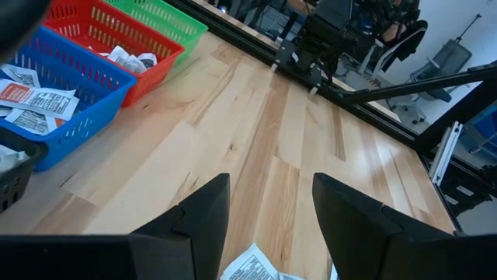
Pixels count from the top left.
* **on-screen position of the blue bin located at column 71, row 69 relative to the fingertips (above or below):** above
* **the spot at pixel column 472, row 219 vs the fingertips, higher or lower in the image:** lower
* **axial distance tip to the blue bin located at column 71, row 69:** 16.8 cm
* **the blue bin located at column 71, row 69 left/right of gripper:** left
